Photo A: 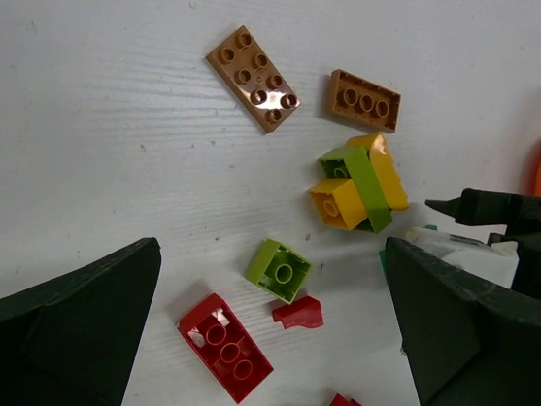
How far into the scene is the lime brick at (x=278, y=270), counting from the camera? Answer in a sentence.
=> The distance from the camera to the lime brick at (x=278, y=270) is 10.2 inches.
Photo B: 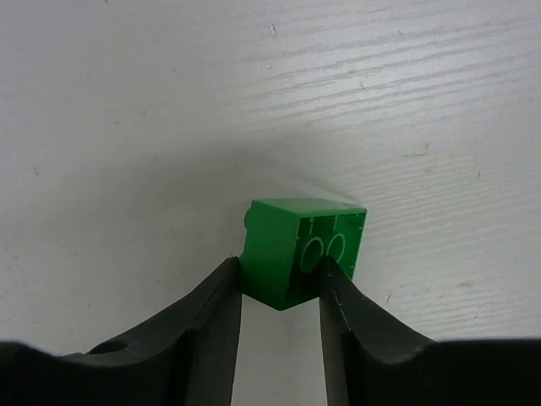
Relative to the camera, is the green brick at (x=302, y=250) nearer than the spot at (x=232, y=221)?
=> Yes
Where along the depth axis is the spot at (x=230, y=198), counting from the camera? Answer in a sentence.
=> From the look of it, the spot at (x=230, y=198) is 6.5 inches from the camera.
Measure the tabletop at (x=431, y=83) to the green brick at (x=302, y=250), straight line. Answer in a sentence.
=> Measured in 3D, the distance from the tabletop at (x=431, y=83) to the green brick at (x=302, y=250) is 3.2 inches.
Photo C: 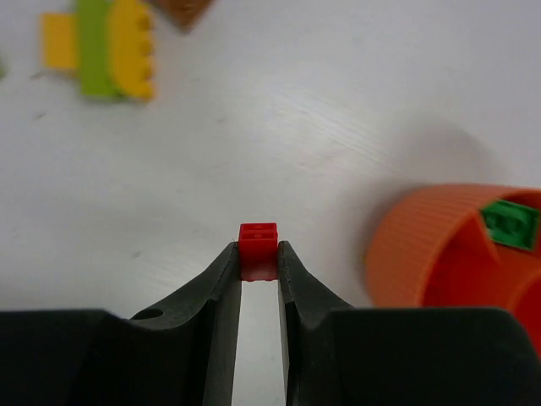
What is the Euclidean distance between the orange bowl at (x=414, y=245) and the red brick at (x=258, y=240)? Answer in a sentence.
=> A straight line from the orange bowl at (x=414, y=245) to the red brick at (x=258, y=240) would be 5.0 inches long.
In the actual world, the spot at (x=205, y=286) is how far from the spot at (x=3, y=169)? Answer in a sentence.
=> The vector from the spot at (x=205, y=286) to the spot at (x=3, y=169) has a length of 8.8 inches.
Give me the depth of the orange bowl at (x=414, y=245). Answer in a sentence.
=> Along the camera's viewing axis, the orange bowl at (x=414, y=245) is 8.6 inches out.
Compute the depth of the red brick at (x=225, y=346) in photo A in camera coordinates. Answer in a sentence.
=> Looking through the camera, the red brick at (x=225, y=346) in photo A is about 9.5 inches away.
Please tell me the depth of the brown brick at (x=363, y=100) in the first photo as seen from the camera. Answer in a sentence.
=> Looking through the camera, the brown brick at (x=363, y=100) in the first photo is about 11.5 inches away.
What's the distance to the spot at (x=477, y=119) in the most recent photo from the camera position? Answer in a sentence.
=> The distance from the camera to the spot at (x=477, y=119) in the most recent photo is 11.9 inches.
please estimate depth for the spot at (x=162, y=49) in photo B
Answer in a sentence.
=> The spot at (x=162, y=49) in photo B has a depth from the camera of 6.2 inches.
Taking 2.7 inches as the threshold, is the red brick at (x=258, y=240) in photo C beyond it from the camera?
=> Yes
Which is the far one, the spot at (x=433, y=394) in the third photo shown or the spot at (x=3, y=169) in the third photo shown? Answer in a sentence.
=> Of the spot at (x=433, y=394) in the third photo shown and the spot at (x=3, y=169) in the third photo shown, the one farther from the camera is the spot at (x=3, y=169) in the third photo shown.
